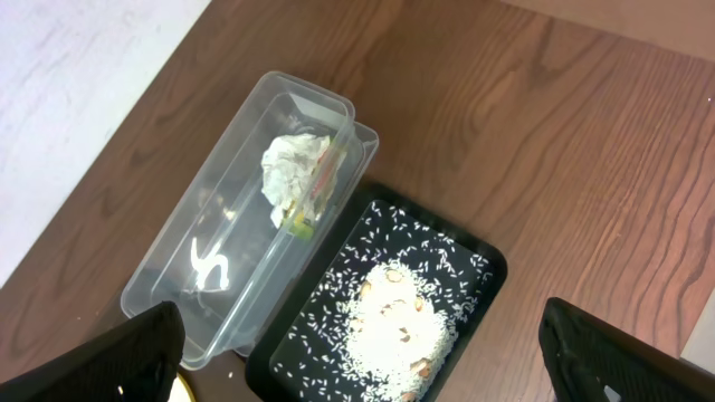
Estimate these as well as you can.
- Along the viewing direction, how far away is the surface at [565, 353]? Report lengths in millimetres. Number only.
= 83
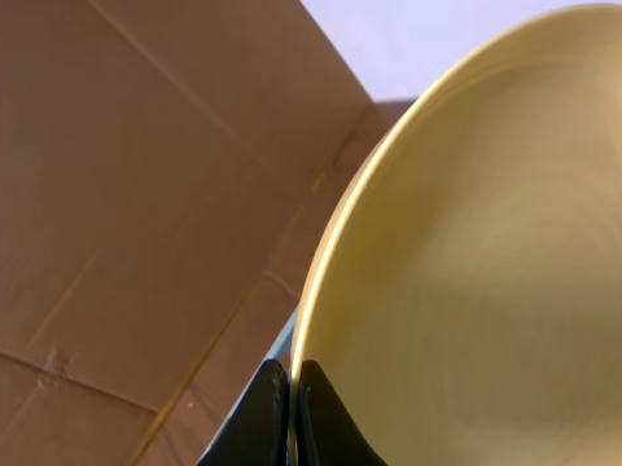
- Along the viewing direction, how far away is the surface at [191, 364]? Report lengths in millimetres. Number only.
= 612
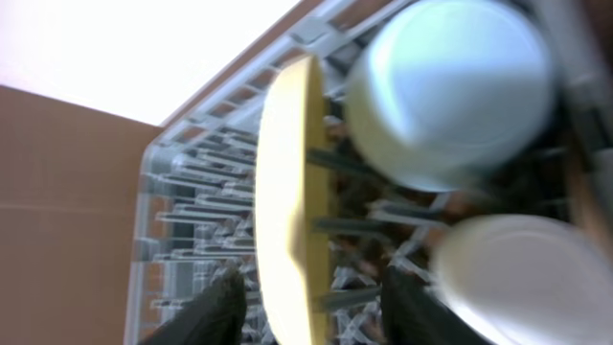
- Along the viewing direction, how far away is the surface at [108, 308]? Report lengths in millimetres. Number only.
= 574
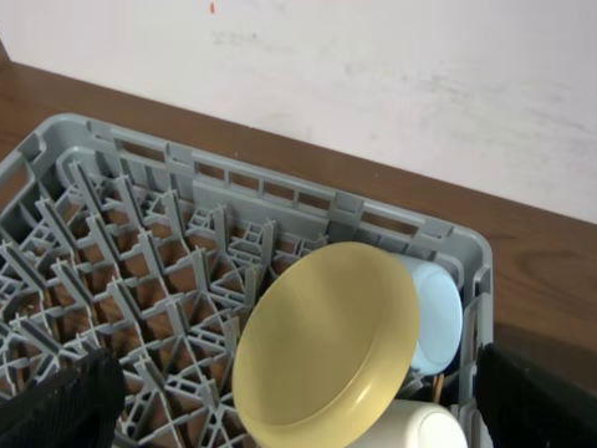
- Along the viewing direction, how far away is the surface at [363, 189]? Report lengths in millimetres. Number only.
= 562
